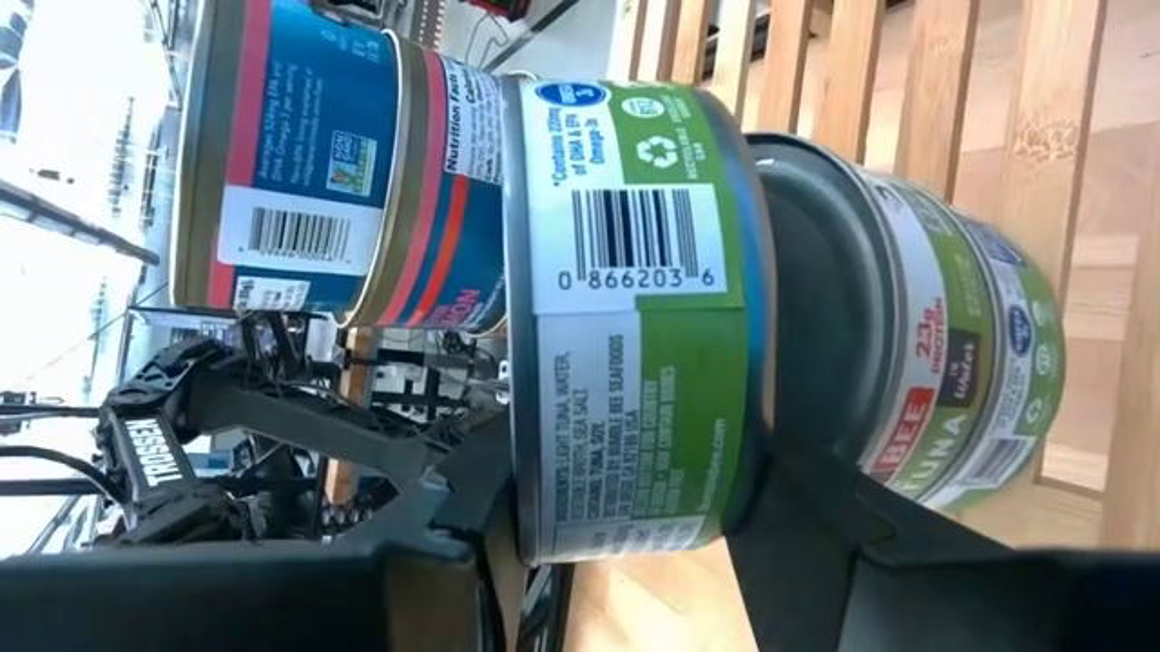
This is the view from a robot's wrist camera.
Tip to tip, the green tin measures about 7.0 cm.
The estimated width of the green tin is 3.4 cm.
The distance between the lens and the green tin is 7.5 cm.
